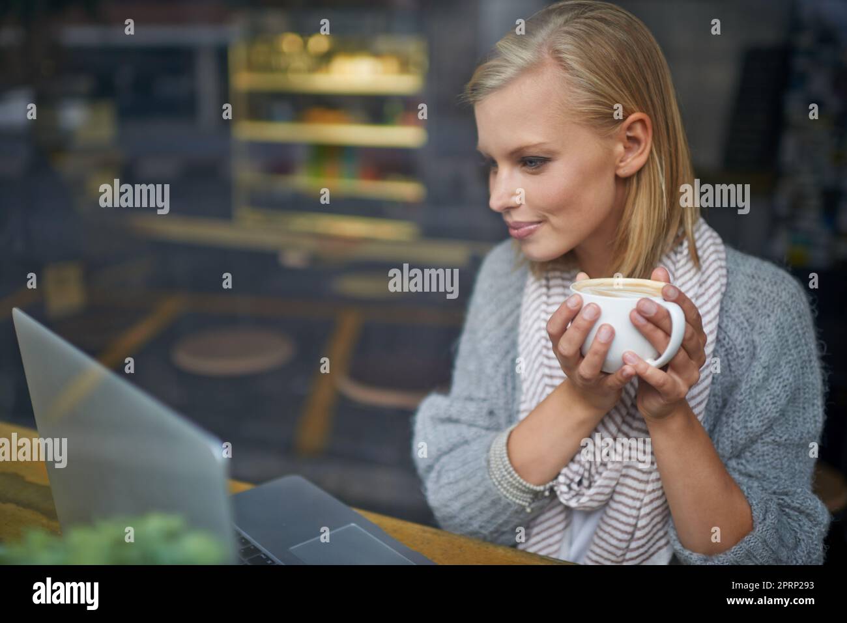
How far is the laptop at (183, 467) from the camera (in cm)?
72.7
